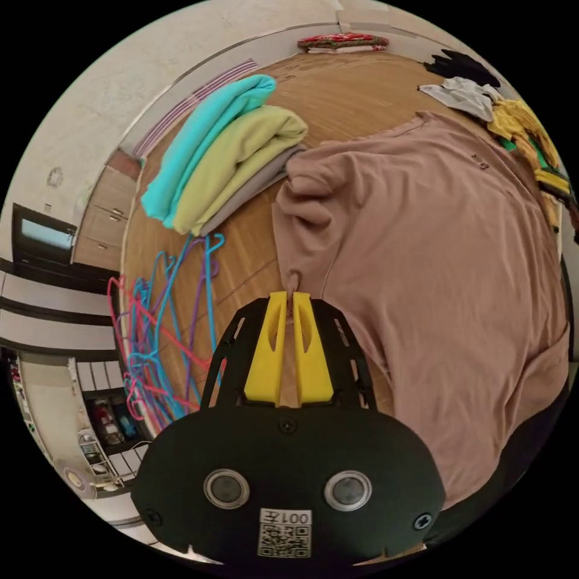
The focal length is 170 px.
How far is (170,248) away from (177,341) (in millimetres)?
226

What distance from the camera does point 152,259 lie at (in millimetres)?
361

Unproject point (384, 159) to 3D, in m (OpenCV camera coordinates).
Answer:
(0.128, -0.188, 0.172)

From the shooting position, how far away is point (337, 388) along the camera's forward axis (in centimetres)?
6.3

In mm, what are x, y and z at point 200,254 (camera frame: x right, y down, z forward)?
(-167, -71, 275)

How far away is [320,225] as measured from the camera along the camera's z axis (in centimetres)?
19.8

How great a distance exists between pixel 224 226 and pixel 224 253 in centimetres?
5.2

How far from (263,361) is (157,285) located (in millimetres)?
400

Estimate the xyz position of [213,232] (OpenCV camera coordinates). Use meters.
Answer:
(-0.140, -0.107, 0.269)

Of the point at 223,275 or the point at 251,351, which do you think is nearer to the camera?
the point at 251,351

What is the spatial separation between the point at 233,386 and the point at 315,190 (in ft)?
0.721

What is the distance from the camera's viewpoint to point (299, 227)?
0.662 feet

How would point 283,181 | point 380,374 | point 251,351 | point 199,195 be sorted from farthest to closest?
point 283,181
point 199,195
point 380,374
point 251,351

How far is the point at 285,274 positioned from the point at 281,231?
0.059m

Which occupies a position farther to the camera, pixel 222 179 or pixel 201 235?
pixel 201 235

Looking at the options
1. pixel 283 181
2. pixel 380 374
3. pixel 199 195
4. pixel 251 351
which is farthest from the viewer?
pixel 283 181

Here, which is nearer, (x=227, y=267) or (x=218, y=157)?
(x=218, y=157)

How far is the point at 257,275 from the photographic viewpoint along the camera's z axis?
22.5 centimetres

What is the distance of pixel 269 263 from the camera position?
22.0 centimetres

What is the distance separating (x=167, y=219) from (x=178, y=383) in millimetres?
307

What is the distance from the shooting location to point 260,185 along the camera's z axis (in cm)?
22.6

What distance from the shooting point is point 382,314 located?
0.165 meters

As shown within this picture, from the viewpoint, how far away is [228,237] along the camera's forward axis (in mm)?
257
